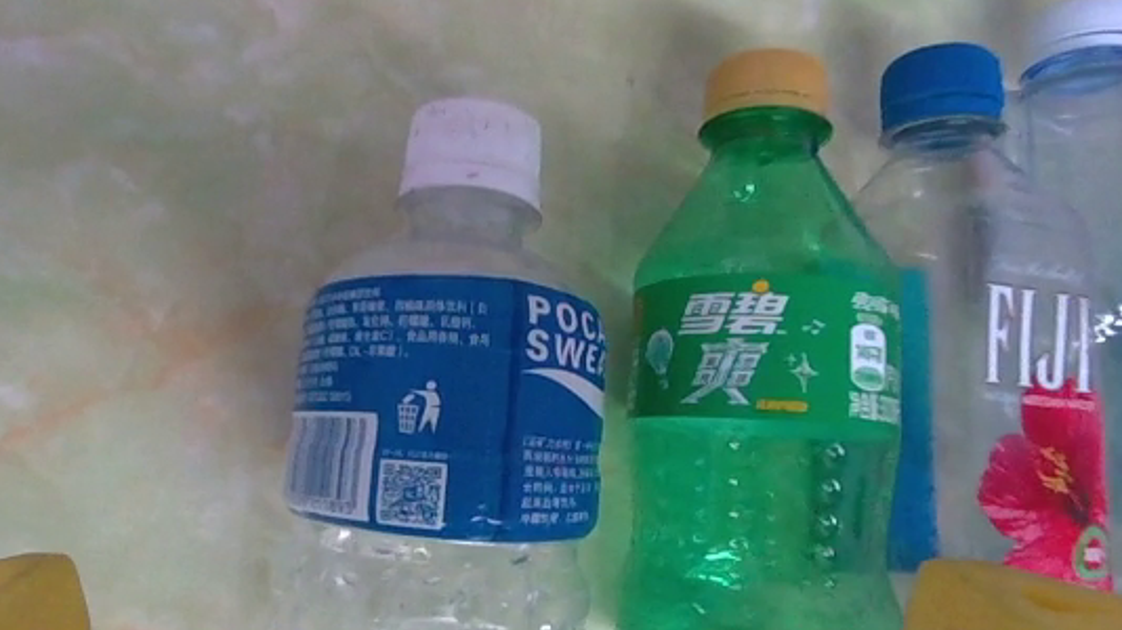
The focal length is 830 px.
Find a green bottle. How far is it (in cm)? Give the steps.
Position in the image: (757, 481)
Edge pixels: (631, 414), (900, 414)
Apparent span = 900 - 631 = 269 px
True span ≈ 5.7 cm
Depth = focal length · true span / apparent span = 830 · 5.7 / 269 = 17.6 cm
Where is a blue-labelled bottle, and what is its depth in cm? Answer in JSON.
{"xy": [442, 460], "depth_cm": 14.2}
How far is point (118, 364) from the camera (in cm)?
18.7
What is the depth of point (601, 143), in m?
0.232
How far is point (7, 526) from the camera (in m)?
0.176
